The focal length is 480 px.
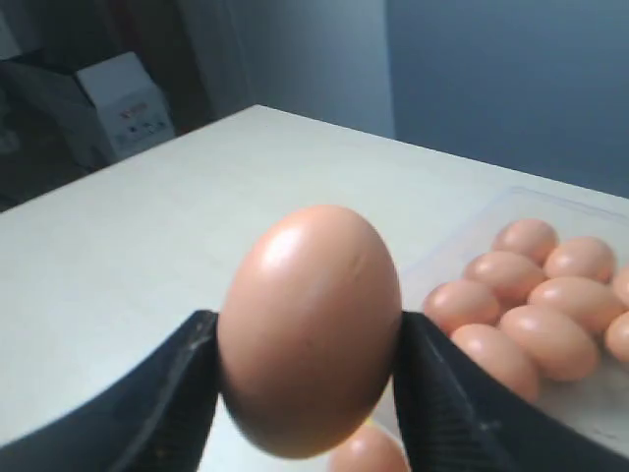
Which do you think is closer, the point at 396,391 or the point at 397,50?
the point at 396,391

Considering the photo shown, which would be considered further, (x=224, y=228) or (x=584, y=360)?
(x=224, y=228)

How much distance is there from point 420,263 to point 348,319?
27.5 cm

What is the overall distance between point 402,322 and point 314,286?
26mm

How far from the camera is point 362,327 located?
101 mm

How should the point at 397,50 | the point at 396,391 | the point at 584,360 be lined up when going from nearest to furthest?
the point at 396,391
the point at 584,360
the point at 397,50

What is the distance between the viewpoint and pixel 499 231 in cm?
42.0

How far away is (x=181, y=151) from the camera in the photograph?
783mm

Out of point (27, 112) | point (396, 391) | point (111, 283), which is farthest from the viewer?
point (27, 112)

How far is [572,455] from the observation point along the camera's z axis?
63 millimetres

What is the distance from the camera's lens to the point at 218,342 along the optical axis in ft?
0.346

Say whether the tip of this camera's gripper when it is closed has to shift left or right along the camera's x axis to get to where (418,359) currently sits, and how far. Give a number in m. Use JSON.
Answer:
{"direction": "right", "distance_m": 0.022}

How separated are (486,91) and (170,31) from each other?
1.237m

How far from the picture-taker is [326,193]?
599 millimetres

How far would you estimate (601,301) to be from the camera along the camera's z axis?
0.329 metres

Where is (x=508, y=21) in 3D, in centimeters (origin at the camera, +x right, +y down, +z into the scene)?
(32.5, -32.4, 81.2)

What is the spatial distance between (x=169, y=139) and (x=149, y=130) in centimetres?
8.1

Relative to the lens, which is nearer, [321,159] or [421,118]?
[321,159]

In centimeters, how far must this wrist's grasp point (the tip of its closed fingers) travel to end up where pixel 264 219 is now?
44.9

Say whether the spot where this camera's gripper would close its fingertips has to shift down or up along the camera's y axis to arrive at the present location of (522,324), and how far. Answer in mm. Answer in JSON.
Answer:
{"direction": "down", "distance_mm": 39}

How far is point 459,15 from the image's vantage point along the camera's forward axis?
87.6 cm

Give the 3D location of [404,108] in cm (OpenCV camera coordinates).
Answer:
(20.4, -24.0, 108.5)

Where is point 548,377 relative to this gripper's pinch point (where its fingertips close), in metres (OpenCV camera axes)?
(0.155, 0.074, 0.201)

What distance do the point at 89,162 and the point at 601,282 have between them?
1672mm

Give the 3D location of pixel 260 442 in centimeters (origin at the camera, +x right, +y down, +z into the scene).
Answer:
(-1.1, 4.8, 10.4)

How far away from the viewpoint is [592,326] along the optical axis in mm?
330

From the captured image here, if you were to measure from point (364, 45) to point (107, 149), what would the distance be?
87.4 cm
